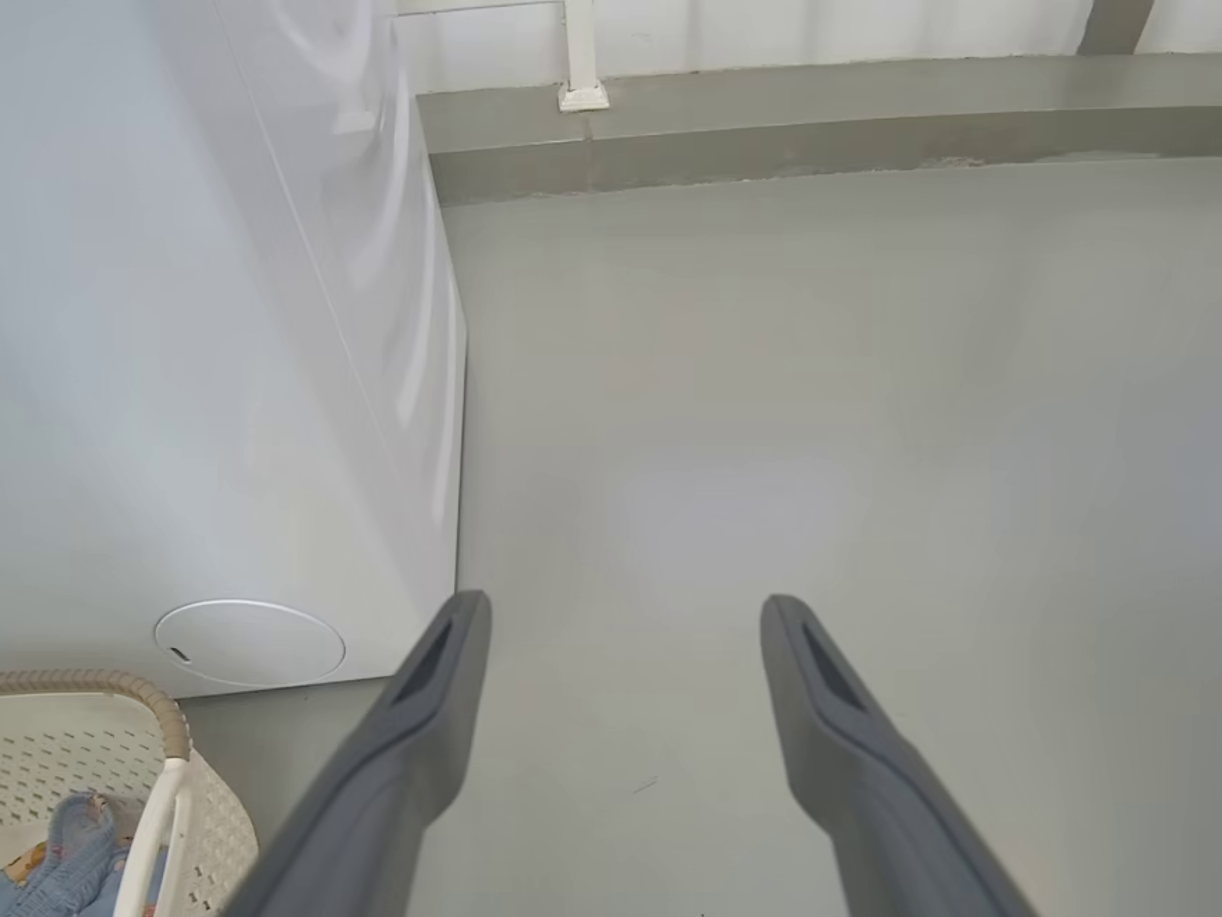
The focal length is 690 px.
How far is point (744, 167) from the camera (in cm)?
93.0
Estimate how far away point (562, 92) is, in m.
0.927
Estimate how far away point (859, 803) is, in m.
0.073
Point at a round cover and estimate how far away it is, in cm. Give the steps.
Pixel: (251, 644)
Opposite edges: (156, 643), (344, 643)
Size in pixels = 344 - 156 = 188 px
True size ≈ 10.5 cm
Depth = focal length * true size / size in pixels = 690 * 10.5 / 188 = 38.5 cm
